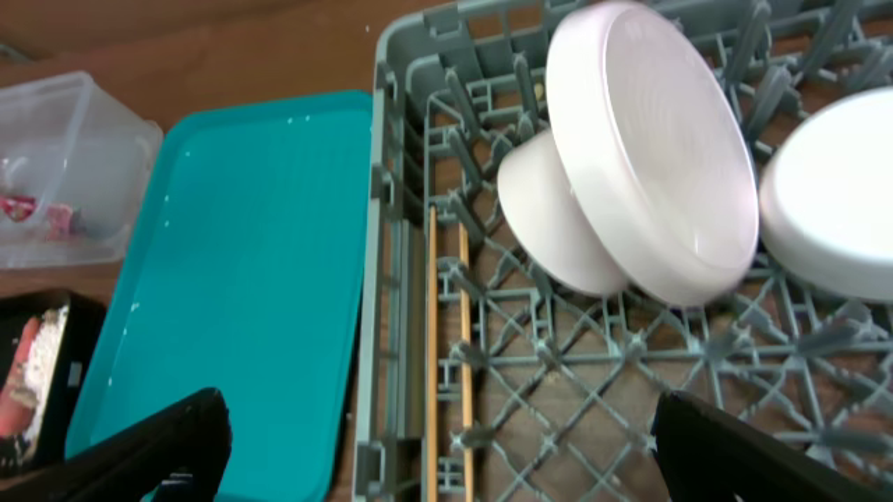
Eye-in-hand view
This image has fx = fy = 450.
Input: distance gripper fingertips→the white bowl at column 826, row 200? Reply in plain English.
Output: The straight-line distance between the gripper tips and the white bowl at column 826, row 200 is 258 millimeters.
